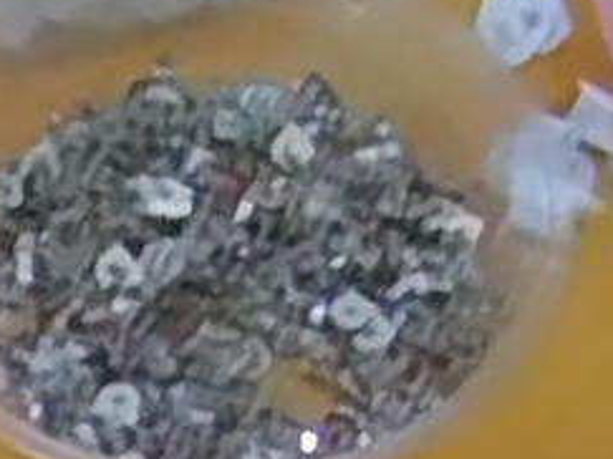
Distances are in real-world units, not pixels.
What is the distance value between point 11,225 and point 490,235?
142mm

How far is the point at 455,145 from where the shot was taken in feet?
2.028

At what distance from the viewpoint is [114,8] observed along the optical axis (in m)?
0.607

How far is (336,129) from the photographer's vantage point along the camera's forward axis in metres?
0.599

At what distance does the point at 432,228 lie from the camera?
22.51 inches

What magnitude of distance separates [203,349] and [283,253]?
0.137ft

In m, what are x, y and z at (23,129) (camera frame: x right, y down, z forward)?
(-0.086, -0.031, 0.594)

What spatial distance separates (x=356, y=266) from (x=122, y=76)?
104 millimetres

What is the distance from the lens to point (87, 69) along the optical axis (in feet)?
1.986

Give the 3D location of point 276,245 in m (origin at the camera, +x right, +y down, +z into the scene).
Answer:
(-0.009, 0.005, 0.571)

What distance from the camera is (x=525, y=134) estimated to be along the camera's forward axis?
591mm

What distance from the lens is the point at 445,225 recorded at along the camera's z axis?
1.883 feet

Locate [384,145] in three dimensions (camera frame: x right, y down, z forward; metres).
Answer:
(0.024, -0.026, 0.593)

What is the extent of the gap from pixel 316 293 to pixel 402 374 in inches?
1.37

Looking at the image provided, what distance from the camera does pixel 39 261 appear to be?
0.559 metres

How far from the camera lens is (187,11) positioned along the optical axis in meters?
0.606

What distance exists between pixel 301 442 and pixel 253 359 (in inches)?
1.32

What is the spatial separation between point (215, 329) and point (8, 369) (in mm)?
59
